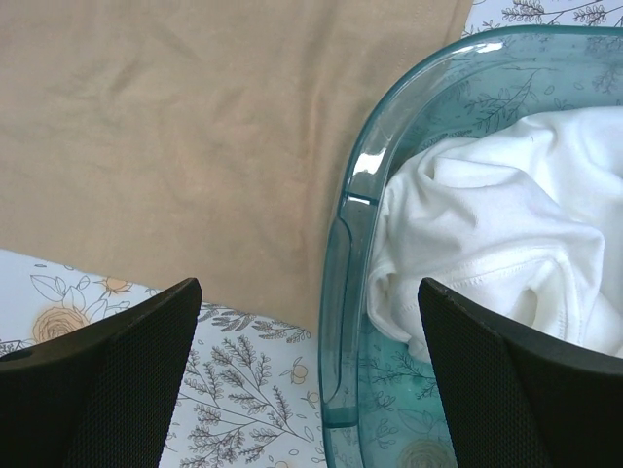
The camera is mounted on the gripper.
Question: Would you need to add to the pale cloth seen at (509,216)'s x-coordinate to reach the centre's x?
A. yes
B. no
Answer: B. no

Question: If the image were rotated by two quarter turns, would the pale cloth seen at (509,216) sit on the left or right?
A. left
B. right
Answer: A. left

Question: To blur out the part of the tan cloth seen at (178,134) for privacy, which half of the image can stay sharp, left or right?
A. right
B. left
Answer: A. right

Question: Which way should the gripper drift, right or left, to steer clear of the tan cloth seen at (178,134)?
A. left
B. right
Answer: B. right

